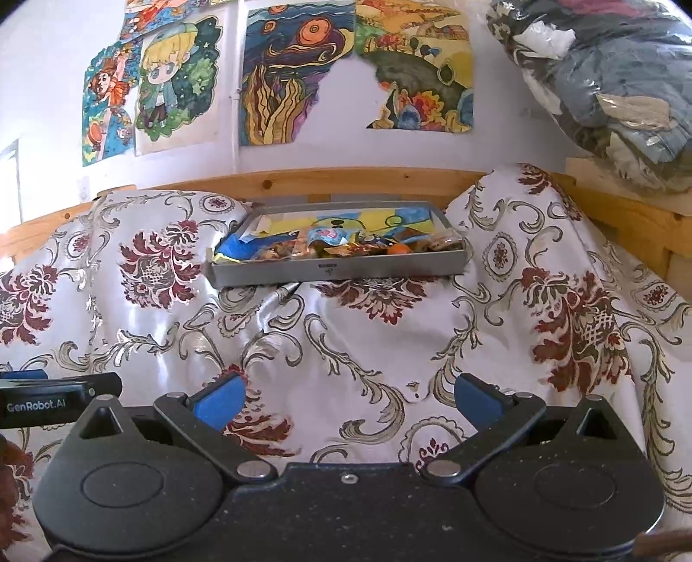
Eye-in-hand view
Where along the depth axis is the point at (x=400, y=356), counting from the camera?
0.339 m
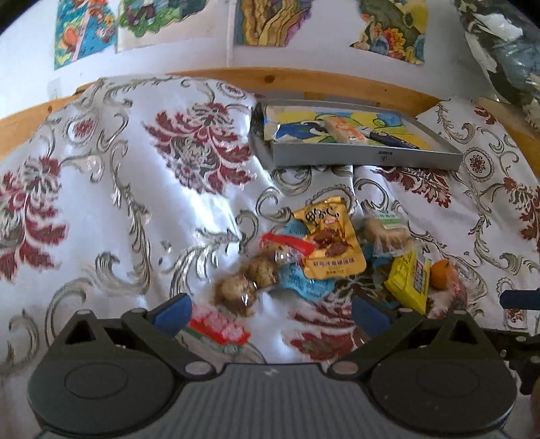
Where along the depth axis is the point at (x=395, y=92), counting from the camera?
0.495 m
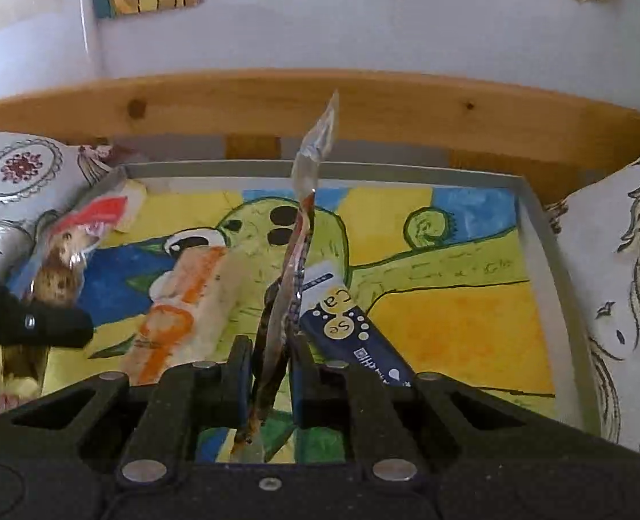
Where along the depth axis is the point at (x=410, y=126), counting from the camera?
0.312 m
